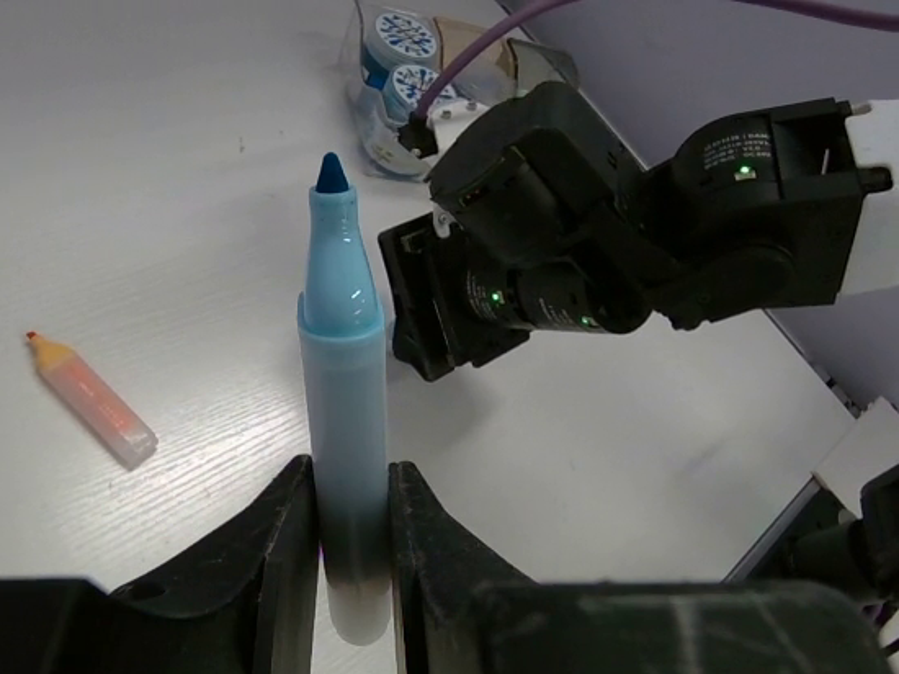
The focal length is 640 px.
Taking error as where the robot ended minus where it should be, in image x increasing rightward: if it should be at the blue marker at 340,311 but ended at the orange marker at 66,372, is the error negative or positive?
negative
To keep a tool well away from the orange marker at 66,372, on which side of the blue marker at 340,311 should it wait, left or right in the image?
right
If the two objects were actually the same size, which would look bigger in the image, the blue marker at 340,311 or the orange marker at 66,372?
the blue marker
